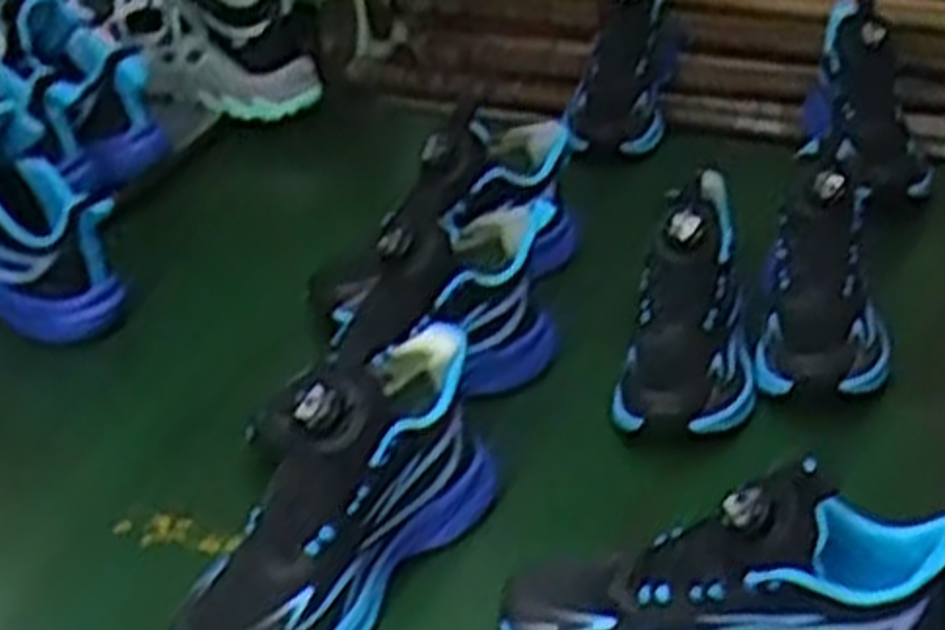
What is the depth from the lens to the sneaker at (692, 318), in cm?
92.1
